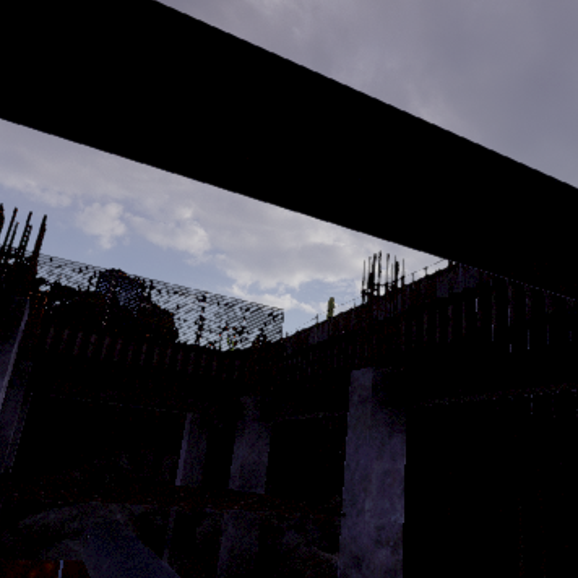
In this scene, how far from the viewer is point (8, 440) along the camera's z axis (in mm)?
9672

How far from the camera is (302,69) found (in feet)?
5.90

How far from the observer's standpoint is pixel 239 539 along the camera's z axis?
10.8m

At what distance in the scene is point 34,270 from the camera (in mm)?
6241

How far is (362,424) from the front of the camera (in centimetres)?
722

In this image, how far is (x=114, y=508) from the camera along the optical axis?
16.8 m

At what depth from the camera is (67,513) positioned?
16410 mm

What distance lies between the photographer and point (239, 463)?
37.1 ft
